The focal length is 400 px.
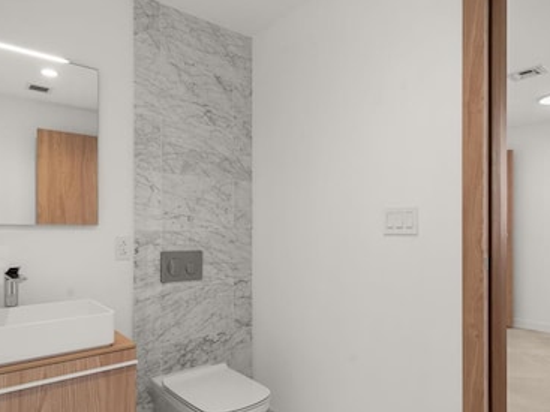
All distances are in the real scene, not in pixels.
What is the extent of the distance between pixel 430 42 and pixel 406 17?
185 millimetres

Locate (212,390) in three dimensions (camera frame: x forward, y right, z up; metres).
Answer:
(1.86, -0.30, -0.90)

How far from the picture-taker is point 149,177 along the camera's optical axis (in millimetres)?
2161

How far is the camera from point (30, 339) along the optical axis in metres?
1.31

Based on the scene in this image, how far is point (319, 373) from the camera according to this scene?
2.08 m

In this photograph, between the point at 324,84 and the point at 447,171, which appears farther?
the point at 324,84

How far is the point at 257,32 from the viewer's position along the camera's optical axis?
2.62m

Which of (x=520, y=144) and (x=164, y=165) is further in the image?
(x=520, y=144)

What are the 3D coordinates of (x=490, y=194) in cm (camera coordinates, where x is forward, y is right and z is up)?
(148, 78, 4)

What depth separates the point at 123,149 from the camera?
209 cm

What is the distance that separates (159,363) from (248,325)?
2.03 ft

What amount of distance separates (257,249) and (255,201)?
1.01ft

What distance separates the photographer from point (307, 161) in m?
2.23

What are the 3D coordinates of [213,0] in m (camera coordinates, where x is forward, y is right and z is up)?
(2.27, -0.33, 1.10)

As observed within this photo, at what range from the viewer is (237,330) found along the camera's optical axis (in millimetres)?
2455

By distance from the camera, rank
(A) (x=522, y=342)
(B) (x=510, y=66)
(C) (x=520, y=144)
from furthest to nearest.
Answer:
(C) (x=520, y=144)
(A) (x=522, y=342)
(B) (x=510, y=66)

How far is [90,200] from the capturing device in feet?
6.36

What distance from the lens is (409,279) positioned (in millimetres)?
1686

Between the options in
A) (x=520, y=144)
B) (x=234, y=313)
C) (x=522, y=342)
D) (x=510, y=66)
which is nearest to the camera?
(x=234, y=313)

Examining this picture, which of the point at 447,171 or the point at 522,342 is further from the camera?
the point at 522,342

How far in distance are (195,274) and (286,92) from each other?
1.18 m

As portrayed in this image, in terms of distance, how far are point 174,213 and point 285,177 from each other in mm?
670

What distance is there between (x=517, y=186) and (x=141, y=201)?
14.9 ft
